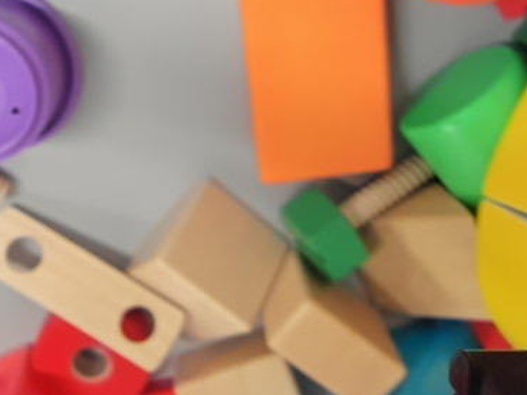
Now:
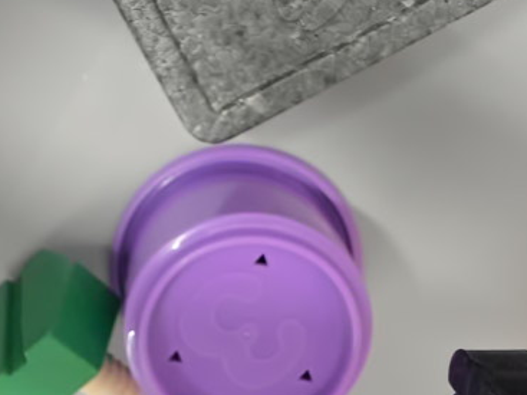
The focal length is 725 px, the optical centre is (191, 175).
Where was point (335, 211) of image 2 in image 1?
[37, 11]
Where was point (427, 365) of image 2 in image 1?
[149, 107]
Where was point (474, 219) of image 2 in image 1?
out of view
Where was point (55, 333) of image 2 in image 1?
out of view
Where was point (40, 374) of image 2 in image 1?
out of view
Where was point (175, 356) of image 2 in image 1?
out of view
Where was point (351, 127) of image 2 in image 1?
out of view
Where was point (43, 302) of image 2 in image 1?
out of view
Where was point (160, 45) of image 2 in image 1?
out of view
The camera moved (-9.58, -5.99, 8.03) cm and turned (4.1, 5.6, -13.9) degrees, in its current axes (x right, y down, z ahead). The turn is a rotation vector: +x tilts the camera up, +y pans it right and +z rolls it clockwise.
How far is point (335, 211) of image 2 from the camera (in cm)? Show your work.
In image 1: (37, 11)
Lens distortion: small
Corrected for the turn = (37, 11) rotated by (-4.1, -5.6, 13.9) degrees = (3, 20)
Shift in x = 3 - 335 = -332 px
Pixels from centre = 3 - 191 = -188 px
Depth = (focal length · move right - pixels from centre · move ahead) / shift = (725 · (-9.58) - (-188) · 8.03) / (-332) = (-6945.5 - (-1509.64)) / (-332) = -5435.86 / (-332) = 16.4 cm
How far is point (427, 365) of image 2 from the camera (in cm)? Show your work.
In image 1: (149, 107)
Lens distortion: small
Corrected for the turn = (149, 107) rotated by (-4.1, -5.6, 13.9) degrees = (90, 141)
Shift in x = 90 - 427 = -337 px
Pixels from centre = 90 - 191 = -101 px
Depth = (focal length · move right - pixels from centre · move ahead) / shift = (725 · (-9.58) - (-101) · 8.03) / (-337) = (-6945.5 - (-811.03)) / (-337) = -6134.47 / (-337) = 18.2 cm
